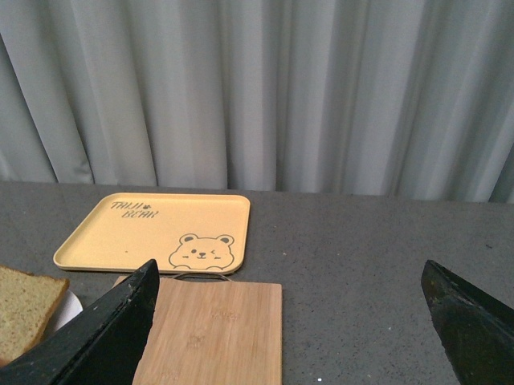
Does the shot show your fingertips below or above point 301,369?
Above
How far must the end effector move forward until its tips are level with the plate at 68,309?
19.8 centimeters
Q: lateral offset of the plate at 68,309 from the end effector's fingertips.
Left 24.6 centimeters
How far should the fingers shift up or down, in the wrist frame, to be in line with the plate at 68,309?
Down 25.3 centimeters
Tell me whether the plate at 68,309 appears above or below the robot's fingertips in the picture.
Below
